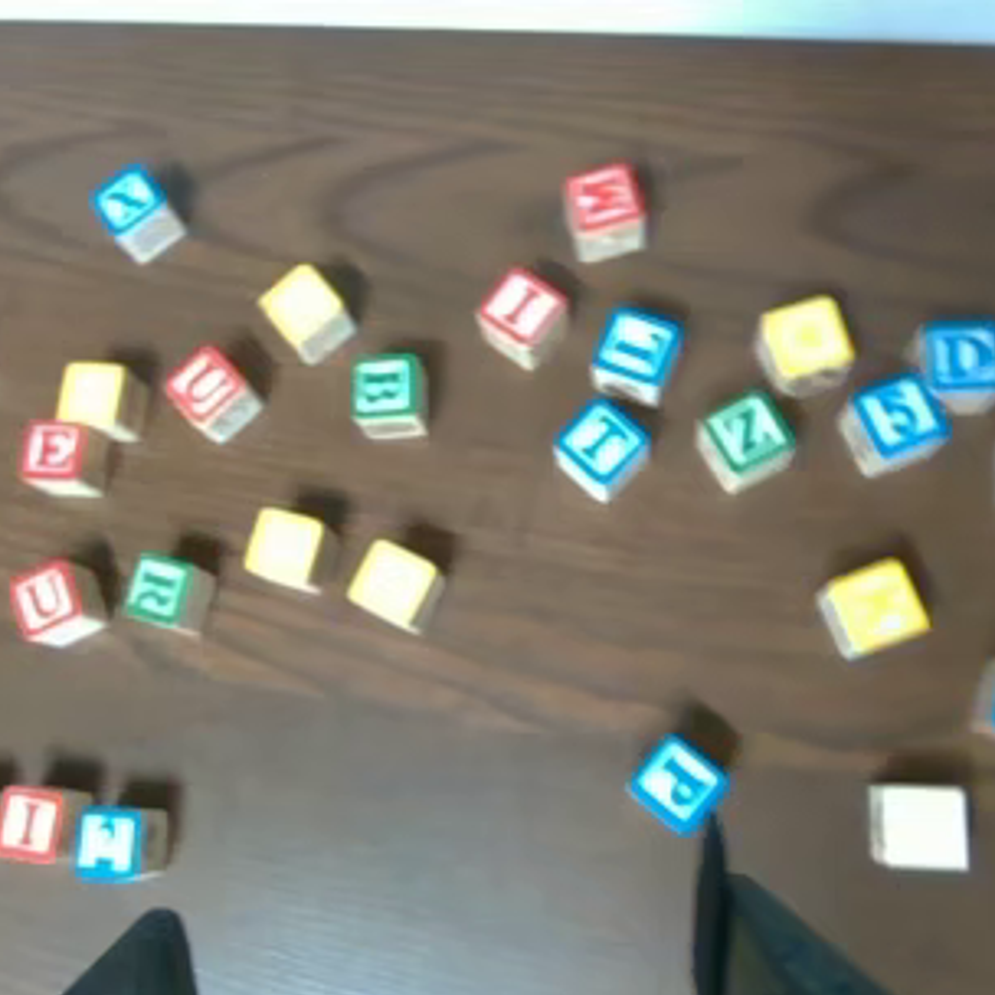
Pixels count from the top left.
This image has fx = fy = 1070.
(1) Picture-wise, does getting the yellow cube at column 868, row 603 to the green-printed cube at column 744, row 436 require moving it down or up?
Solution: up
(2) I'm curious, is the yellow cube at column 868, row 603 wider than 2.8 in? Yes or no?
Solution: no
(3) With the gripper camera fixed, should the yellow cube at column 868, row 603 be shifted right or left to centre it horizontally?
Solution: left
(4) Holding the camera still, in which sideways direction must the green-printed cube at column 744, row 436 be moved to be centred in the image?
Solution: left
